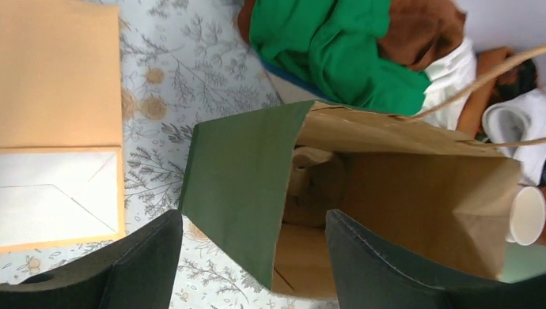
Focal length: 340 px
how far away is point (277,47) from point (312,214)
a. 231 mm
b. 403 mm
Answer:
a. 231 mm
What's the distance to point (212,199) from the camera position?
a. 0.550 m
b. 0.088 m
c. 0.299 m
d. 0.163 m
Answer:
c. 0.299 m
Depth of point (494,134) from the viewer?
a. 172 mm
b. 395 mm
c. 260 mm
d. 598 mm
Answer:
d. 598 mm
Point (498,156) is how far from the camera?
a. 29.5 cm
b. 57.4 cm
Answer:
a. 29.5 cm
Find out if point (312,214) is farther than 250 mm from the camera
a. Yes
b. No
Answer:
a. Yes
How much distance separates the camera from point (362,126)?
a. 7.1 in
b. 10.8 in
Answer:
b. 10.8 in
